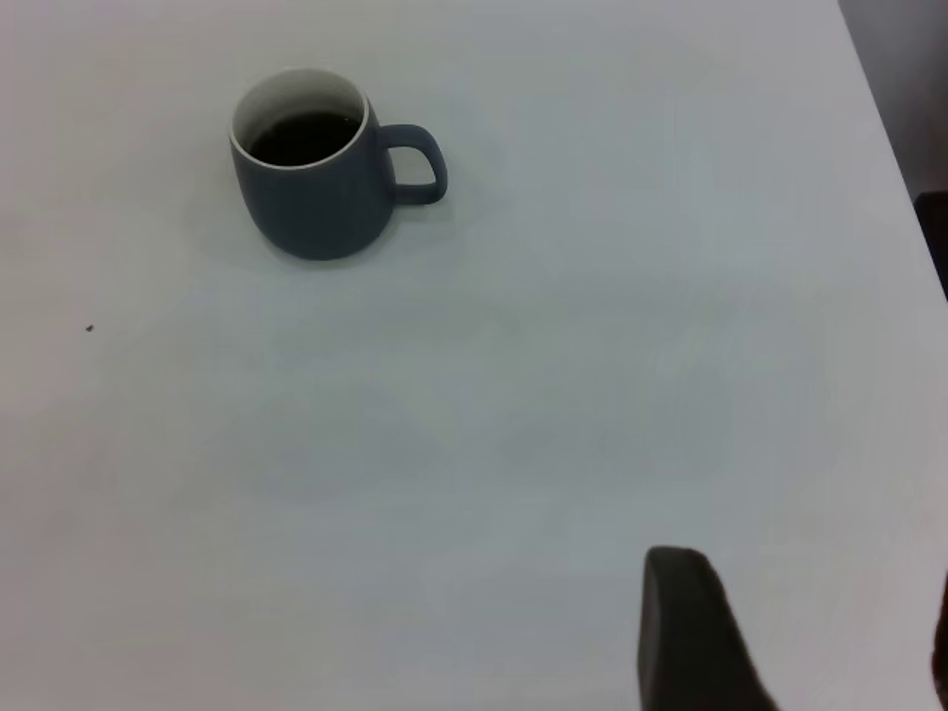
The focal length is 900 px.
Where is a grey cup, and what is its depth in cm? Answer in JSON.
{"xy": [314, 185], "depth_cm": 51.6}
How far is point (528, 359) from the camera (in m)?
0.537
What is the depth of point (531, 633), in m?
0.457
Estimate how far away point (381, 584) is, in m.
0.473
